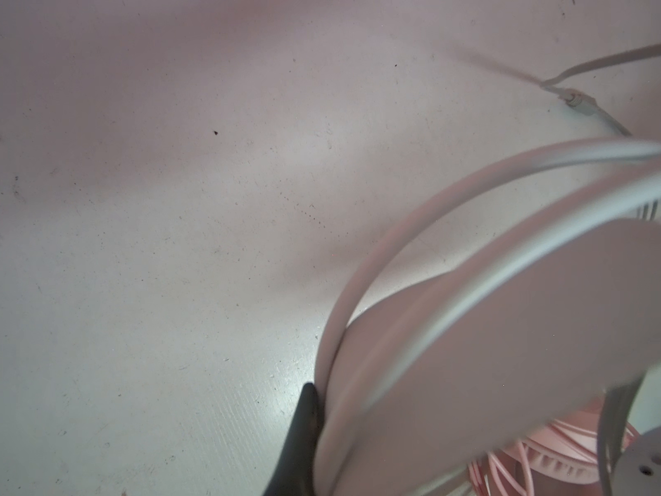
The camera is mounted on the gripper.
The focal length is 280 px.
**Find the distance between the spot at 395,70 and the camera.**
roughly 0.226 m

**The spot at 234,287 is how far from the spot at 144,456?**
roughly 0.134 m

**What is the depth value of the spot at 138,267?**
roughly 0.191 m

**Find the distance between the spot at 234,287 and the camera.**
roughly 0.209 m

